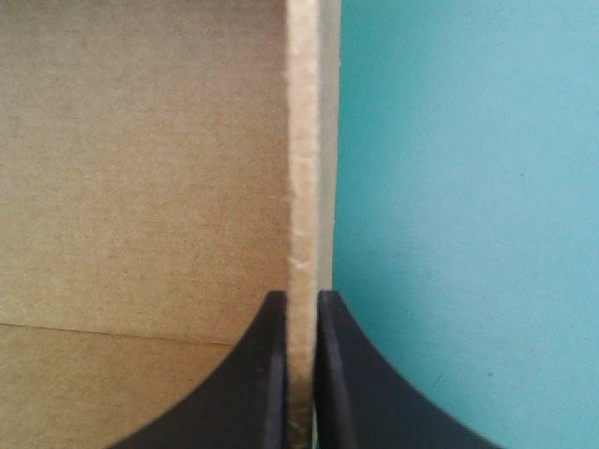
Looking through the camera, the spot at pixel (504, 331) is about 36.9 centimetres away.
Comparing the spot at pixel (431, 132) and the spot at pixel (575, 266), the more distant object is the spot at pixel (431, 132).
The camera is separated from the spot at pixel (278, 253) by 17.9 centimetres.
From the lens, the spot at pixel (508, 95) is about 42.8 centimetres away.
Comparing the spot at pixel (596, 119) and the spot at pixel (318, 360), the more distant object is the spot at pixel (596, 119).
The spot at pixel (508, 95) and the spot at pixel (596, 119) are 7.4 centimetres apart.
